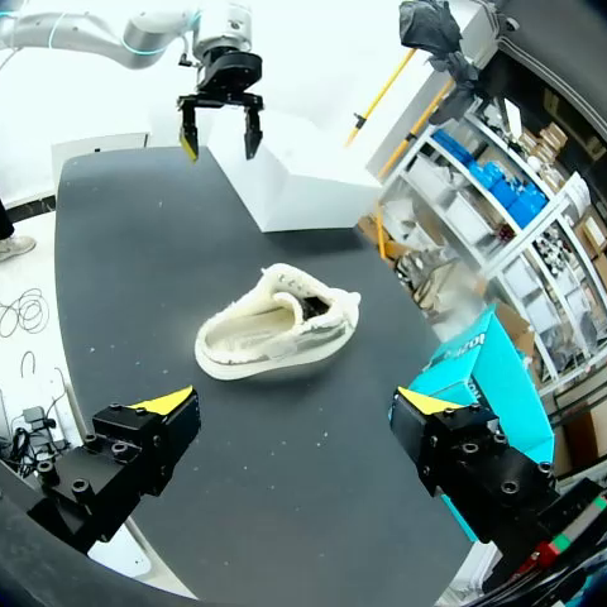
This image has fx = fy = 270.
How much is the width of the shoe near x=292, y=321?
about 124 millimetres
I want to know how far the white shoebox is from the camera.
about 447 millimetres
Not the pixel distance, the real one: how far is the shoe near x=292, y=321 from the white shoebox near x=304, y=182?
about 261 millimetres
